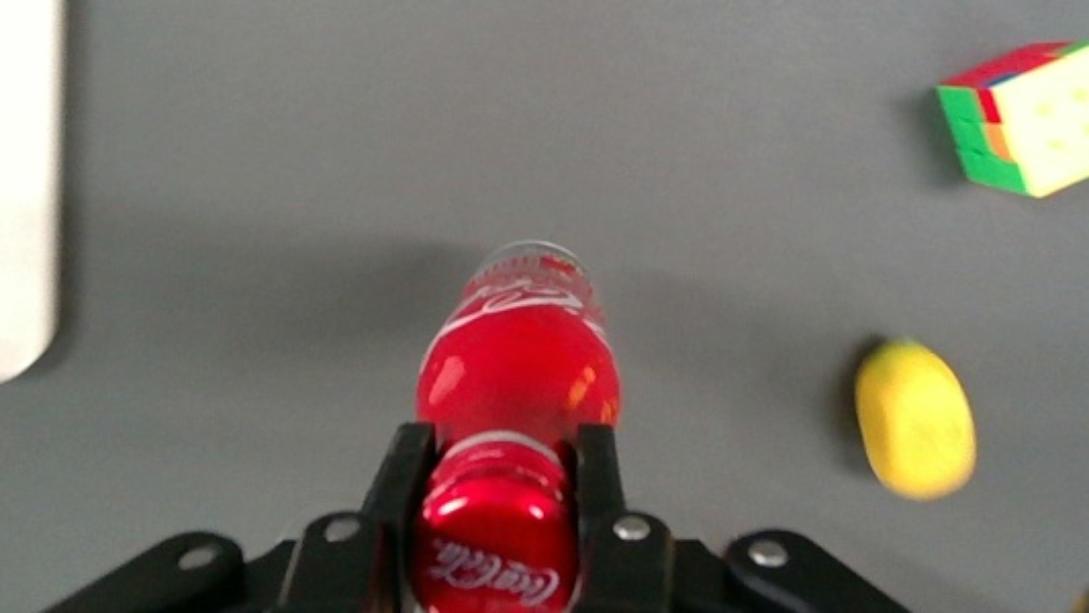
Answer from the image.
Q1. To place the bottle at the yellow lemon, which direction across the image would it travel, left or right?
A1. Right

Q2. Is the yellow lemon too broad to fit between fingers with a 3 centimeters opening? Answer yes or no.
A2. Yes

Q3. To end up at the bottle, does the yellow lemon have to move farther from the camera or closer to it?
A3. Closer

